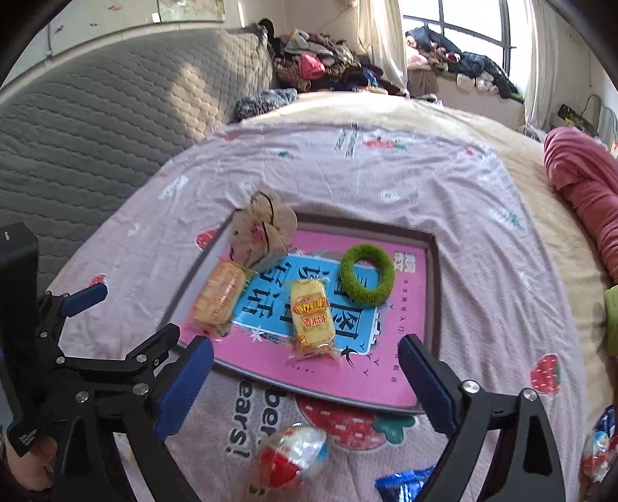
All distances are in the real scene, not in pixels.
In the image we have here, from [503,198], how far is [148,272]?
0.691m

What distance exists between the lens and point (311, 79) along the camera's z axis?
1.275 meters

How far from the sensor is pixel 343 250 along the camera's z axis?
0.320 m

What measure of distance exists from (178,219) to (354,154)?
39.9 centimetres

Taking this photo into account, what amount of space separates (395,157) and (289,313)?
428 millimetres

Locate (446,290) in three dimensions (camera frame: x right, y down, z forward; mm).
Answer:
(172, 46, 261)

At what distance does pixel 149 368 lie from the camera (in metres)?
0.111

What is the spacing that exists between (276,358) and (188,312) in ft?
0.438

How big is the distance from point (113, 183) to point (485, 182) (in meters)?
0.979

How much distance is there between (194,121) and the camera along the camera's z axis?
2.578 feet

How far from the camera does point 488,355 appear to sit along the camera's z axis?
0.191m

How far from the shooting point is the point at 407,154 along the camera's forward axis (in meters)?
0.507

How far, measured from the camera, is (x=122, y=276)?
32.6 centimetres

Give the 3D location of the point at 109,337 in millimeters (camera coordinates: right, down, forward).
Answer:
(-294, 119, 244)

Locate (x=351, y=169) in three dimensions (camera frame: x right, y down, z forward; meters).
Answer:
(0.086, -0.164, 0.458)

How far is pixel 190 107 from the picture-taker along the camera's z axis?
751 mm

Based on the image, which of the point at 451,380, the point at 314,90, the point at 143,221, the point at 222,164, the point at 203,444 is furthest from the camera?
the point at 314,90

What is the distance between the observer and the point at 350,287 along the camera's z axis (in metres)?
0.260

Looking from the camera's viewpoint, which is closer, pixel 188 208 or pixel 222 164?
pixel 188 208

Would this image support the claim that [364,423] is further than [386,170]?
No

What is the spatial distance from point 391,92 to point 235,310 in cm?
200.1

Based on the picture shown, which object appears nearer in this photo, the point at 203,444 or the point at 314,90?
the point at 203,444

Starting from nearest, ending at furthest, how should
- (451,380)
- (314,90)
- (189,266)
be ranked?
1. (451,380)
2. (189,266)
3. (314,90)
